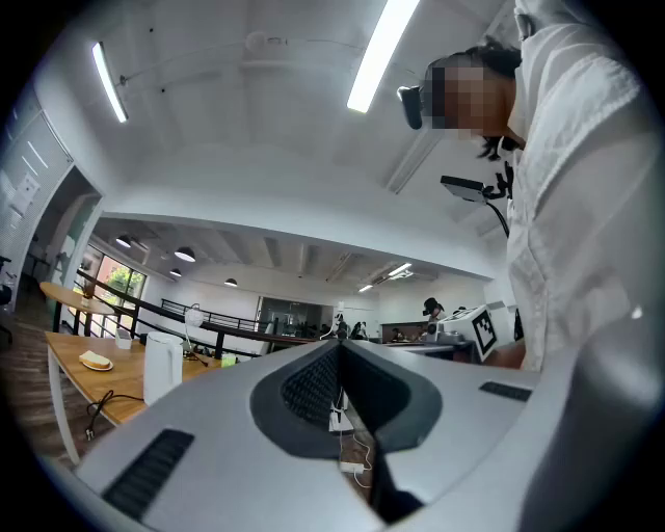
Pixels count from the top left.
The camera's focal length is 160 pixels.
**Distance of the point at x=466, y=249 from the lens?**
~2.65 m.

**What's the camera depth reading for the point at x=331, y=188?**
~2.28 m.

**What's the distance from my viewpoint to the point at x=258, y=150?**
~2.22 m.

**what depth is the point at x=217, y=157 at**
~2.01 m.

**how much behind the point at x=300, y=141 is the point at x=414, y=188**
~0.46 m.

**Is the point at x=206, y=221 less than 4 m from the camera? Write 1 for yes and 0 for no.**
1

**In the actual world, the point at x=331, y=188 is how far from the point at x=300, y=141?**
~0.96 m.

